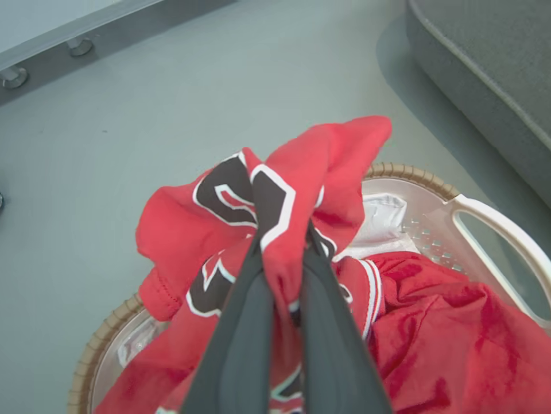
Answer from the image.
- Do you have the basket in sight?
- Yes
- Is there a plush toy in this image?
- No
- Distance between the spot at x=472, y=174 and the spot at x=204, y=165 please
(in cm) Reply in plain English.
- A straight line from the spot at x=472, y=174 to the spot at x=204, y=165 would be 36.8 centimeters long.
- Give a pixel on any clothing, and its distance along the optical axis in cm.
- x=445, y=344, 16.3 centimeters
